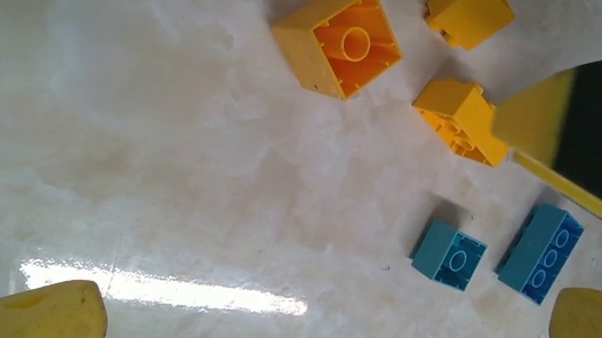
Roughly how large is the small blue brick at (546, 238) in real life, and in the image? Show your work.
Actual size ≈ 6.2 cm
Edges: (516, 289), (563, 211)
Size in the image = √((563 - 516)² + (289 - 211)²) = 91 px
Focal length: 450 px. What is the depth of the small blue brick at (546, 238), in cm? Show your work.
Distance from the camera = focal length × actual size / size in the image = 450 × 6.2 / 91 = 30.7 cm
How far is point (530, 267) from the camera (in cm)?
29.9
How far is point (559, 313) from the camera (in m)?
0.09
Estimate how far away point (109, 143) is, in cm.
17.7
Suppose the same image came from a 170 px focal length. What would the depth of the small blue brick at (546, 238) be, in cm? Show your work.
Distance from the camera = focal length × actual size / size in the image = 170 × 6.2 / 91 = 11.6 cm
